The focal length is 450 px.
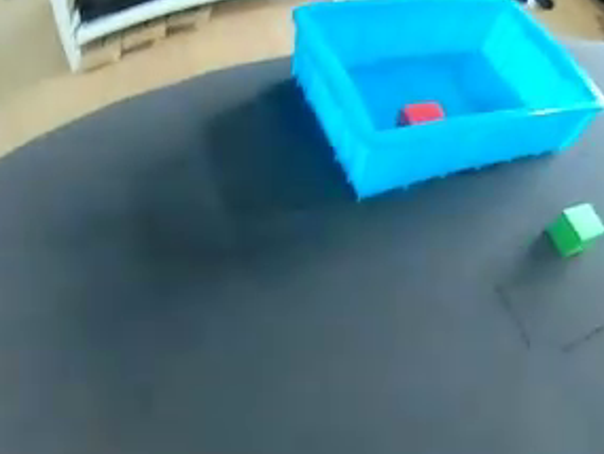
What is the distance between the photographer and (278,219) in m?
0.32

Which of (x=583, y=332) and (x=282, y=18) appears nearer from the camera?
(x=583, y=332)

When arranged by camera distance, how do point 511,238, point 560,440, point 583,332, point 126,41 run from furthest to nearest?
point 126,41 → point 511,238 → point 583,332 → point 560,440

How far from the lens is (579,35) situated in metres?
1.85

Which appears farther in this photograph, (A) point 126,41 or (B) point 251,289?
(A) point 126,41

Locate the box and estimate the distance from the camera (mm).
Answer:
[382,147], 282 mm

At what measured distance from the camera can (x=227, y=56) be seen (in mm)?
1522

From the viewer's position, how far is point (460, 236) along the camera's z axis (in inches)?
12.31

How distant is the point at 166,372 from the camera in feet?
0.86

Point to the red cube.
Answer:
[420,117]

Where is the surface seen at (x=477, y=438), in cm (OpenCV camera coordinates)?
(10.4, 12.9, 23.5)

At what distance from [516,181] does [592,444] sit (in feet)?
0.73

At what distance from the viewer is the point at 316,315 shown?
0.28m

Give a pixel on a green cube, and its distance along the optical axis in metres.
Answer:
[573,230], 0.291 metres

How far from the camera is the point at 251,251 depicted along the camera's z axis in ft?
1.01

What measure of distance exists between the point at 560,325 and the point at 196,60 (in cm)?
152.8

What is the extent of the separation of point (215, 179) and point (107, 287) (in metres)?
0.11

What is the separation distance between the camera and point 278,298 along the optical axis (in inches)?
11.36

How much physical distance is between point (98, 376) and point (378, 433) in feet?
0.61

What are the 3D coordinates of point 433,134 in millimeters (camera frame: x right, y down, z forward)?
(83, -63, 283)
